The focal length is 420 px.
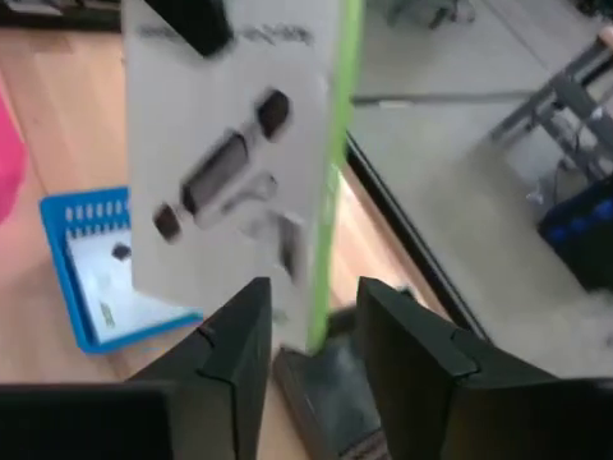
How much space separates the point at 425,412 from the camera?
0.229ft

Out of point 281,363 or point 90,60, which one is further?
point 90,60

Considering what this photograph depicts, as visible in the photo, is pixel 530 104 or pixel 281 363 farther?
pixel 530 104

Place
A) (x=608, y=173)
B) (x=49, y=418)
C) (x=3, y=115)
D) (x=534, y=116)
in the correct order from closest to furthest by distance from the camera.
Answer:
(x=49, y=418), (x=3, y=115), (x=608, y=173), (x=534, y=116)

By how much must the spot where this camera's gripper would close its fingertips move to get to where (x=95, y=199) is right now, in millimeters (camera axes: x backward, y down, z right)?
(-178, -39, -155)

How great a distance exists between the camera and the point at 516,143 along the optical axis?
2.740m

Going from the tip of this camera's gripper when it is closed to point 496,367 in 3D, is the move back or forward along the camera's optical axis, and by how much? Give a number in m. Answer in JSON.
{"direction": "back", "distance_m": 0.046}

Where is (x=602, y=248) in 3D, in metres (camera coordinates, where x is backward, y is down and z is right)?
(-2.128, 0.091, 1.460)

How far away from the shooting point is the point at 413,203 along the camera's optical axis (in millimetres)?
1983

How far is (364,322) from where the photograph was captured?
0.098 metres

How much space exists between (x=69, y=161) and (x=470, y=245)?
1.918 m

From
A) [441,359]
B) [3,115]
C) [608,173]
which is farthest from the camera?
[608,173]

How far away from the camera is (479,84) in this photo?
9.958 feet

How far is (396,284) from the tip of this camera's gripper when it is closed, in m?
0.380

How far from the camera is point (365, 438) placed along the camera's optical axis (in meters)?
0.353

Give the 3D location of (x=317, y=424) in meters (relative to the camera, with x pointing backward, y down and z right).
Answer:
(-0.295, 0.138, 0.007)

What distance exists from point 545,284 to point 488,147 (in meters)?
0.901

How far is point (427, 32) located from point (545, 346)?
2.336 m

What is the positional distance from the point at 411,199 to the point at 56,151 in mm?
1790

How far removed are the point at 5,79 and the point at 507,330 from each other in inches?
76.07

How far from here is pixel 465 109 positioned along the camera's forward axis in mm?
2743

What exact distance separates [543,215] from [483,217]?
531 millimetres

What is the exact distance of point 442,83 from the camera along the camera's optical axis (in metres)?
2.781

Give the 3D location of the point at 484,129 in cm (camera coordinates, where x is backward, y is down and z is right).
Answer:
(-267.6, -63.3, 111.9)

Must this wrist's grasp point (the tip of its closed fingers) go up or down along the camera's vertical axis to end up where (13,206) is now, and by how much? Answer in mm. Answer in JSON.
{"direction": "up", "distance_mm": 36}

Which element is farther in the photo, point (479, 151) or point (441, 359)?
point (479, 151)

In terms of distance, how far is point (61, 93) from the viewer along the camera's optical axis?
0.383 meters
